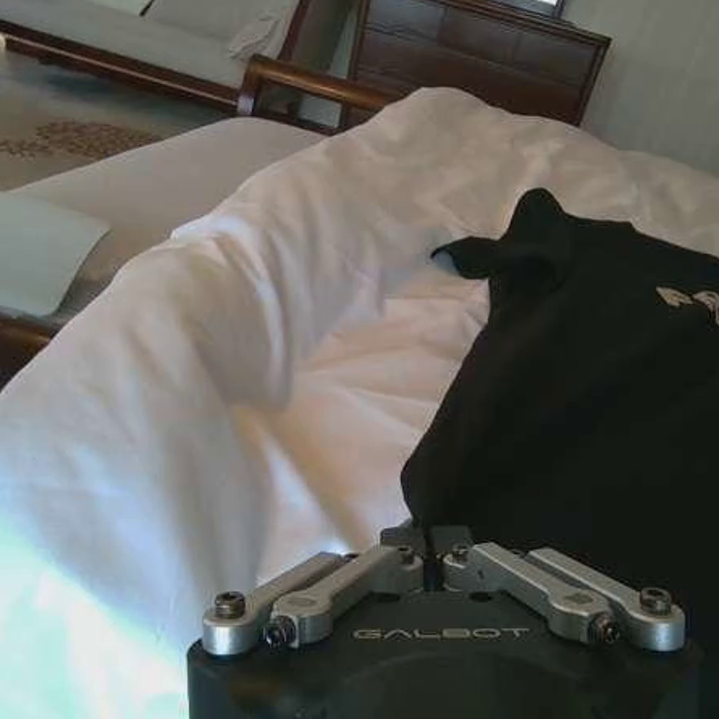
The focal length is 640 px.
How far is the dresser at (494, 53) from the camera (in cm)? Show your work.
Real span ≈ 112.8 cm
Opposite edges: (358, 29), (596, 72)
Span in pixels = sqrt((596 - 358)^2 + (72 - 29)^2) = 242 px
Depth = focal length * real span / span in pixels = 640 * 112.8 / 242 = 298.3 cm
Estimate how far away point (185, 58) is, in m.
2.936
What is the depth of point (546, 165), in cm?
109.1
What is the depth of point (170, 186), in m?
1.098
